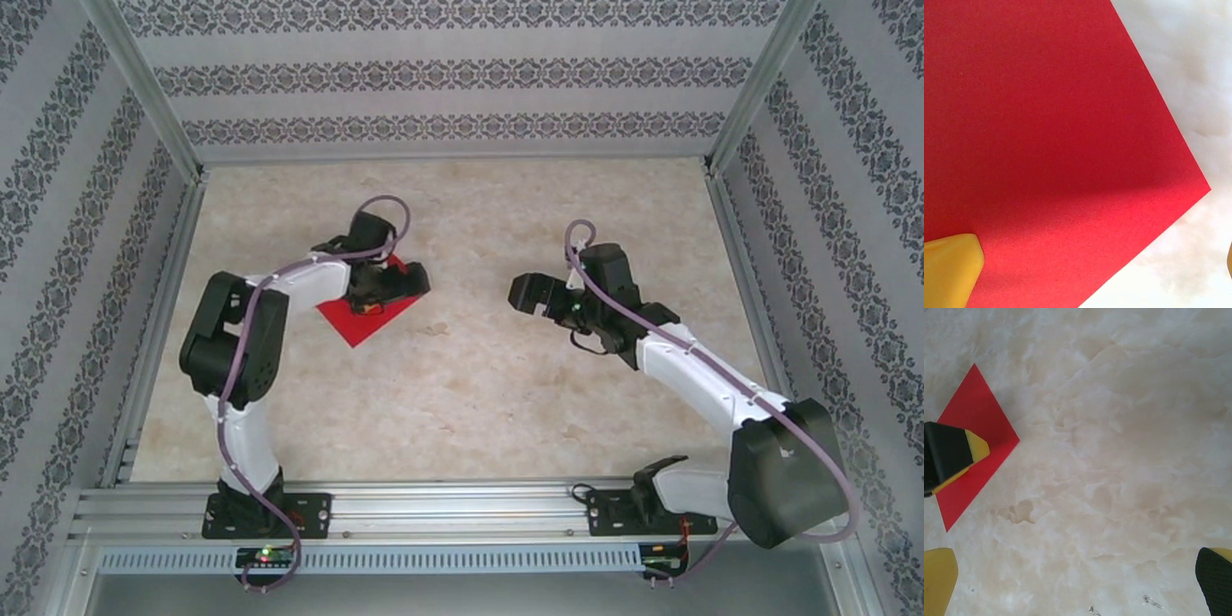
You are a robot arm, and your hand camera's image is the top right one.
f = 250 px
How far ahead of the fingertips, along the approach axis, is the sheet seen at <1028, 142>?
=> approximately 0.018 m
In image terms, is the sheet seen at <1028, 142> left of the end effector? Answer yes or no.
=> yes
